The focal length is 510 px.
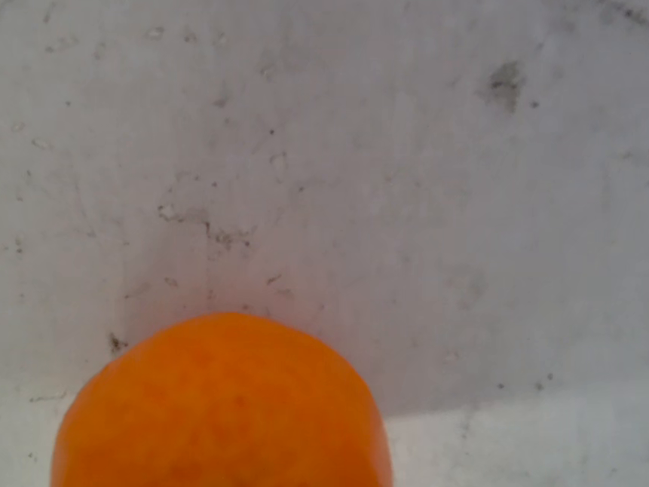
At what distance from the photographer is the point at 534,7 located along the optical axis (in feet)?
0.349

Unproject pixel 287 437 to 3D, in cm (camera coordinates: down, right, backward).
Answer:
(2.7, -0.6, -7.4)

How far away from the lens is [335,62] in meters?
0.103

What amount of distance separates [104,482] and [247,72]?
7.4cm

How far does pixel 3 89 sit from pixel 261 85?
54 mm

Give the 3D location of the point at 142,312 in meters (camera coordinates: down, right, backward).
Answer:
(0.014, -0.041, -0.108)

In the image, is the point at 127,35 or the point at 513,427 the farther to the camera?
the point at 513,427

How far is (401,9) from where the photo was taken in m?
0.103

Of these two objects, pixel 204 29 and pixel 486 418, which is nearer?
pixel 204 29

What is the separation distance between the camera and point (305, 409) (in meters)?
0.078

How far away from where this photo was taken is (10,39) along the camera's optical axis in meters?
0.094

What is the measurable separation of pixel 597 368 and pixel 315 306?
0.199 ft

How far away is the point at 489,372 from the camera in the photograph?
0.120m

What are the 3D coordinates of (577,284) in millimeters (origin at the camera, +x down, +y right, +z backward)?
(8, 50, -118)

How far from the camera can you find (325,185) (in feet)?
0.353

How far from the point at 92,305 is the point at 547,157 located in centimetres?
9.9

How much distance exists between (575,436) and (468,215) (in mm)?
53

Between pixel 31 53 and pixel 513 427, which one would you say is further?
pixel 513 427

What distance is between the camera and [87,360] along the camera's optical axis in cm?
10.8

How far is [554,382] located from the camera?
4.79 inches
